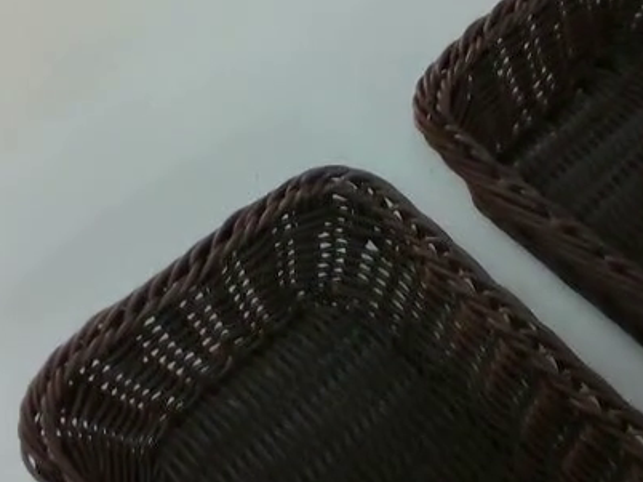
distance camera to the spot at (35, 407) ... 38.4 cm
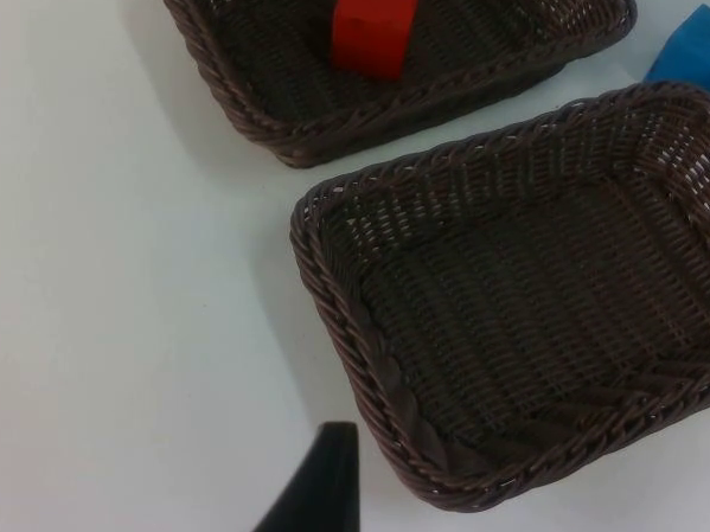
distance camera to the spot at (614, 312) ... 44.4 cm
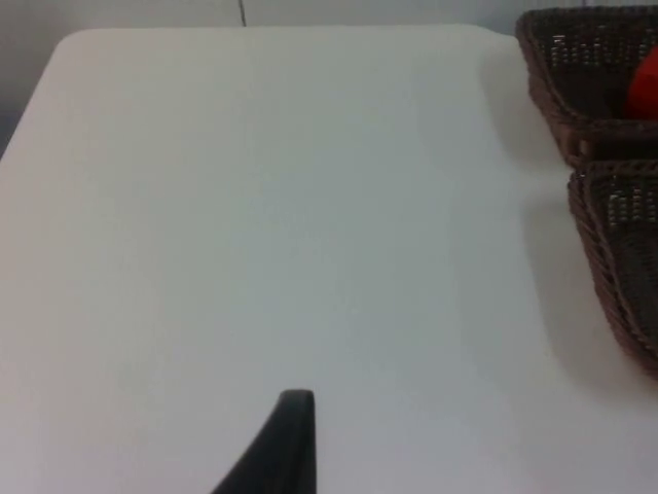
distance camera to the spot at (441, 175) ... 58.0 cm
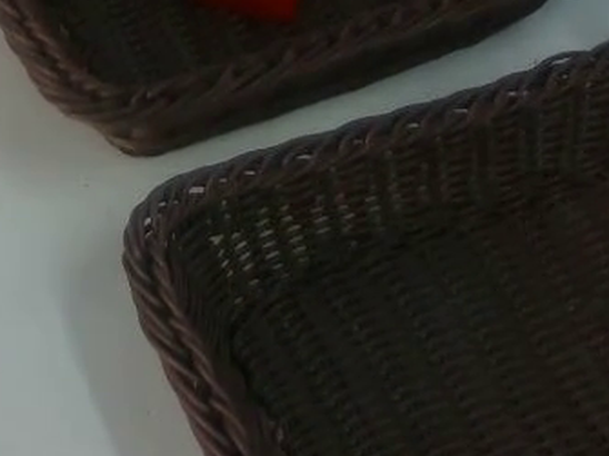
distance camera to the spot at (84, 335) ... 44.0 cm
